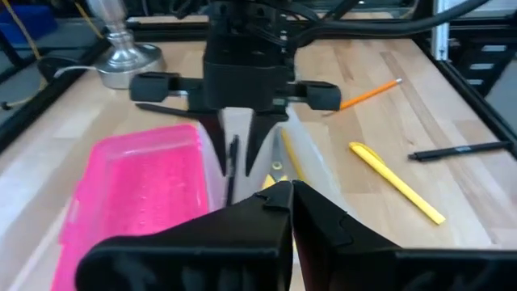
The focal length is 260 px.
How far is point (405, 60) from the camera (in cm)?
54.4
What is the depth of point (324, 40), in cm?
62.5
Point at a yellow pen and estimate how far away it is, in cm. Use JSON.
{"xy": [361, 149], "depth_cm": 34.9}
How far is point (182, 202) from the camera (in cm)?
30.8
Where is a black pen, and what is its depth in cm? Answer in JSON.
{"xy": [428, 156], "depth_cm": 34.2}
